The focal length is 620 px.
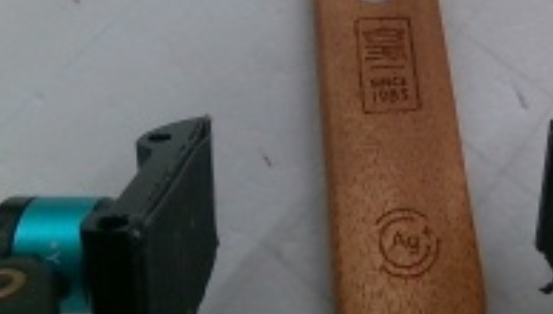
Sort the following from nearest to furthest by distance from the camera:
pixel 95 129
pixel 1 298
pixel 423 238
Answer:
pixel 1 298, pixel 423 238, pixel 95 129

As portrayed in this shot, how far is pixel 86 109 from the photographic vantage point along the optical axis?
0.413ft

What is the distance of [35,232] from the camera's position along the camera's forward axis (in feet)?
0.243

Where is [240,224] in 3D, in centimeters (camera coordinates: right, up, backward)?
(-0.6, -1.2, -11.6)

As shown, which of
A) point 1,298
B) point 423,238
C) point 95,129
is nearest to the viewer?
point 1,298

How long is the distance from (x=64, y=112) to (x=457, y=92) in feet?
0.258

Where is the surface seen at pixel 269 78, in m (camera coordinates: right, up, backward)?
(-0.001, 0.016, -0.126)

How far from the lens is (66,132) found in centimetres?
12.4

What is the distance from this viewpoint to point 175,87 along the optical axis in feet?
0.415

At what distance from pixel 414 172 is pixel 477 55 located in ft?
0.110

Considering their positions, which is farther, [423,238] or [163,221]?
[423,238]

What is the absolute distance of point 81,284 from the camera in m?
0.073

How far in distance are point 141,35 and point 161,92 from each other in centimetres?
1.4

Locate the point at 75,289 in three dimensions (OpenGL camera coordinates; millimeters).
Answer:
(-23, -15, -73)

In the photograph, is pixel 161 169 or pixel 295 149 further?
pixel 295 149

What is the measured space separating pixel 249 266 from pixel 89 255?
0.048 meters

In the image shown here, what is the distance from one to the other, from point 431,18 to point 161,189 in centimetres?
7.0

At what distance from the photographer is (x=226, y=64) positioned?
12.7 centimetres

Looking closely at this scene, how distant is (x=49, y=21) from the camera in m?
0.133

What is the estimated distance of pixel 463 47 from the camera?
125mm

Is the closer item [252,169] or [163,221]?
[163,221]

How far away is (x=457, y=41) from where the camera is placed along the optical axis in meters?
0.126
